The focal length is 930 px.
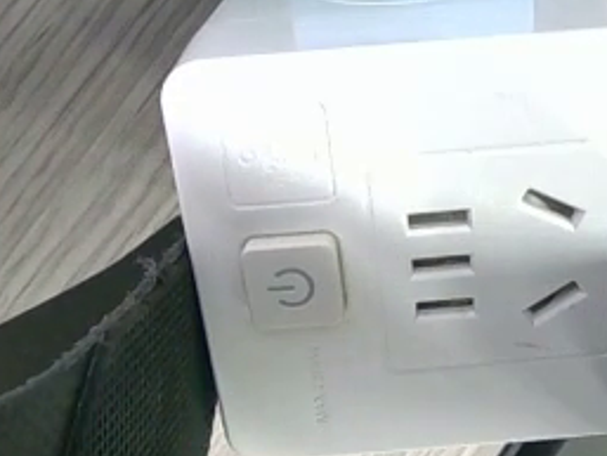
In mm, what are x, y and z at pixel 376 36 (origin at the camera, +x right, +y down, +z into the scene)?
(9, -23, 109)

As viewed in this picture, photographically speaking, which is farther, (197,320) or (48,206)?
(48,206)

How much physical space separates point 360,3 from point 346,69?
0.81 inches

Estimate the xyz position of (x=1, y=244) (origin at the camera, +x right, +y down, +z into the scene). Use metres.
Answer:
(-0.055, 0.002, 0.185)

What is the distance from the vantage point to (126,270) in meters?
0.12

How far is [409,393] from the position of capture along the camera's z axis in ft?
0.41

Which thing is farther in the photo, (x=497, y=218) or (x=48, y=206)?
(x=48, y=206)

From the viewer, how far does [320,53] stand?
0.349ft

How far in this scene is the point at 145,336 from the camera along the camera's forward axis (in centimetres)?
10.7

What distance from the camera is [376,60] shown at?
0.347 ft

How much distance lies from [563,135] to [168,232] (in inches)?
2.15

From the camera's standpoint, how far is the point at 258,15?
4.81 inches

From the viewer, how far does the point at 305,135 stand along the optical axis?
0.362ft

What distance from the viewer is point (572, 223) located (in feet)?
0.37

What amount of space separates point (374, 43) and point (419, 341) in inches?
1.54

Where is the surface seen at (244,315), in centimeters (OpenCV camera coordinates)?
(-0.7, 1.1, 12.2)

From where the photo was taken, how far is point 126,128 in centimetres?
18.5

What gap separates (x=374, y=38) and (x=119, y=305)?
4.1cm

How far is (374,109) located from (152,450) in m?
0.04

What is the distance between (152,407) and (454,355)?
3.8 centimetres
